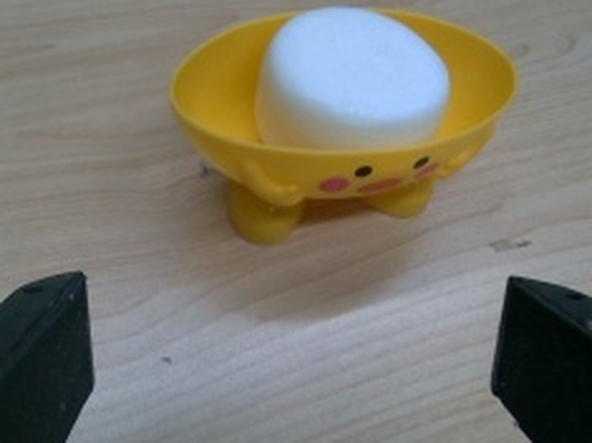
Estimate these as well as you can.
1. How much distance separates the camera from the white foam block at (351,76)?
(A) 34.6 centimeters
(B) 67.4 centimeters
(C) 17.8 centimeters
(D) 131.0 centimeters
C
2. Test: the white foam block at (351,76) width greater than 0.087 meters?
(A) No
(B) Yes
A
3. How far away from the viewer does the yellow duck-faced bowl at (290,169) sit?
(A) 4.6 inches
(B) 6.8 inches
B
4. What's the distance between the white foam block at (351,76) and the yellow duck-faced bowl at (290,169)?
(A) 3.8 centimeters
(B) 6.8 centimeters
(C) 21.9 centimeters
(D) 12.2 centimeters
A
